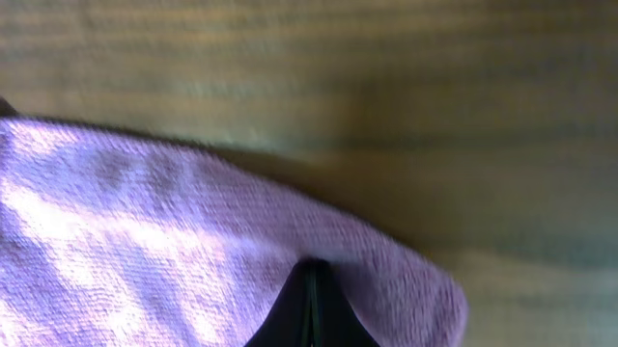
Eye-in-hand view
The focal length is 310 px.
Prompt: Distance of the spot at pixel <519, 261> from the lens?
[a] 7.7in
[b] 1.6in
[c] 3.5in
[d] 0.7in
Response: c

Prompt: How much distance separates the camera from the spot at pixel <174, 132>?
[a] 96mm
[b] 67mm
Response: a

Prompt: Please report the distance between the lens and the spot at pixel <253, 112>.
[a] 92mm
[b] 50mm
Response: a

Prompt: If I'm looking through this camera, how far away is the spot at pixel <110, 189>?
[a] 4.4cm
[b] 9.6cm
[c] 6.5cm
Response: b

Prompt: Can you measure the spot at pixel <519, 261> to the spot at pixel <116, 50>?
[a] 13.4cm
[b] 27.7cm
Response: a

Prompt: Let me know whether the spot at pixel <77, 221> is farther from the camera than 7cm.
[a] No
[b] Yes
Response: b

